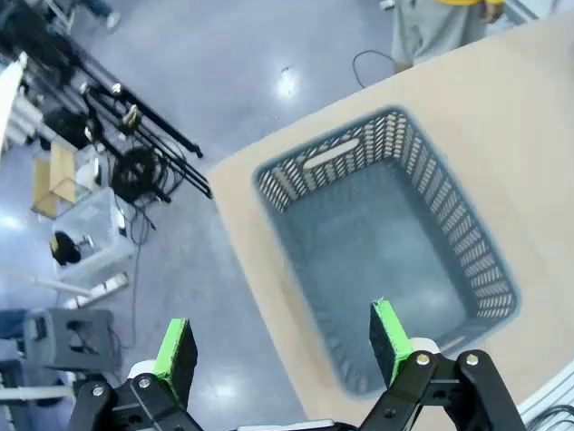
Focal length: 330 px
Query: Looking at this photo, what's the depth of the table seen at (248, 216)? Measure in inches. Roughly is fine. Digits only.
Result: 21
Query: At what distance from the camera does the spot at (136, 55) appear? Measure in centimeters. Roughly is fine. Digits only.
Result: 220
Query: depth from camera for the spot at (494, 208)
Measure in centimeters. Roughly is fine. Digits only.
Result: 44
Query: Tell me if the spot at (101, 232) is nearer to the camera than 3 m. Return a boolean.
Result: True
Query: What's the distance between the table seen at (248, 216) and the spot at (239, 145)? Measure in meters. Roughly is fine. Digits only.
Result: 1.19
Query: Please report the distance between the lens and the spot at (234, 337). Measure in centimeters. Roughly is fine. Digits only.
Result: 134
